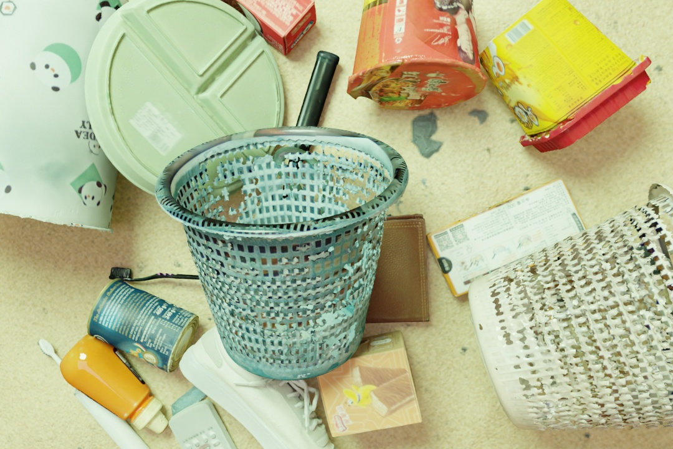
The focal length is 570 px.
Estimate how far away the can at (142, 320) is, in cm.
67.8
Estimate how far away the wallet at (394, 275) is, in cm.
64.2
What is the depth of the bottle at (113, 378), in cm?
69.7
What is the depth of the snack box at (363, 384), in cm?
62.1
